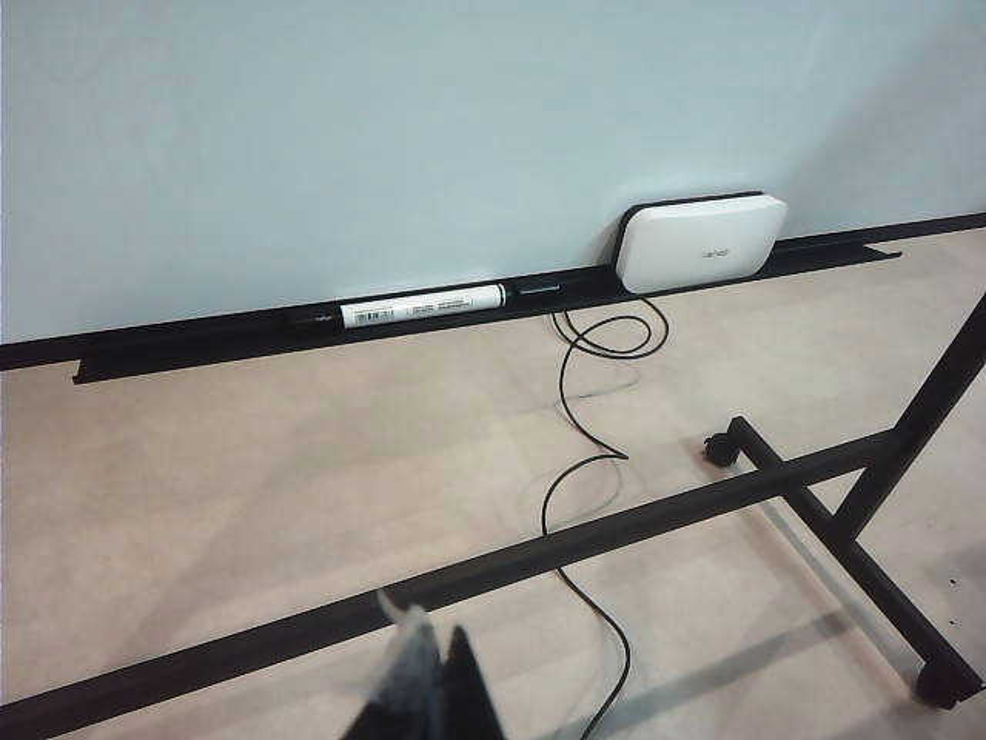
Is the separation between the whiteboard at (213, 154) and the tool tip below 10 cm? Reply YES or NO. NO
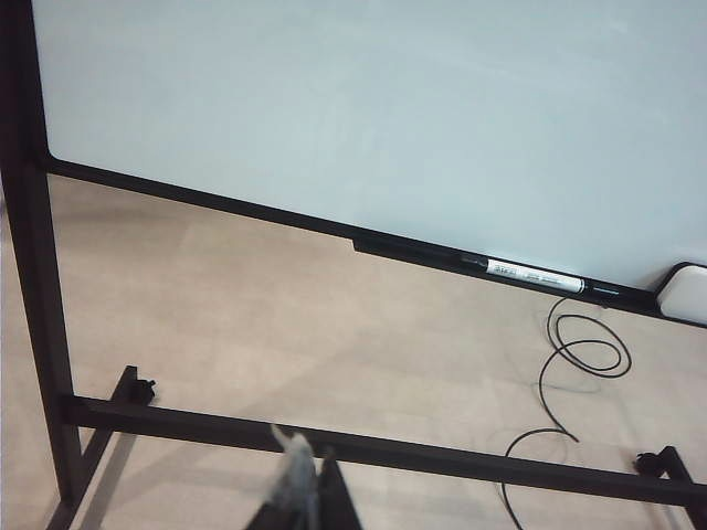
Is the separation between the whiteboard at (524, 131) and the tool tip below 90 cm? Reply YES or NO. YES
